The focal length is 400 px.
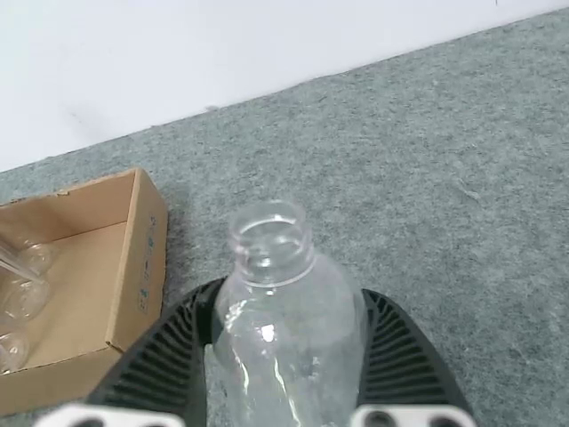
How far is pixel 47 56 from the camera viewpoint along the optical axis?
0.425 m

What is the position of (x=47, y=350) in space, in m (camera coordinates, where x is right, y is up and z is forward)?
(-0.173, -0.097, 0.283)

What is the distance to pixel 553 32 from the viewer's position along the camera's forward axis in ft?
1.323

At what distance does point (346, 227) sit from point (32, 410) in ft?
0.806

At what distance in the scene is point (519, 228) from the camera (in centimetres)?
26.8

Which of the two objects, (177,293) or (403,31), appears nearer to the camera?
(177,293)

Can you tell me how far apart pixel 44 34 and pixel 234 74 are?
19.6 cm

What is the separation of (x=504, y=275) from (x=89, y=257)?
31.1cm

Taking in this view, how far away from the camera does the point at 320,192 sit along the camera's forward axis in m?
0.328

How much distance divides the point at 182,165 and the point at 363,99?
193mm

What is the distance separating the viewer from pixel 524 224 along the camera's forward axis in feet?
0.884

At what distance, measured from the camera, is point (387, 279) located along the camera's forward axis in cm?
26.3

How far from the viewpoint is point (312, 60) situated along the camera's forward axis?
0.458m

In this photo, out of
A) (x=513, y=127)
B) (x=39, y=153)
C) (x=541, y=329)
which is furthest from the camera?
(x=39, y=153)

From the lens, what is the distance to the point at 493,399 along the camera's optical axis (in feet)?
0.682

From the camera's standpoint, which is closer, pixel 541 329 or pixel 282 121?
pixel 541 329

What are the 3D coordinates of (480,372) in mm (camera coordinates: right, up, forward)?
(101, -85, 217)
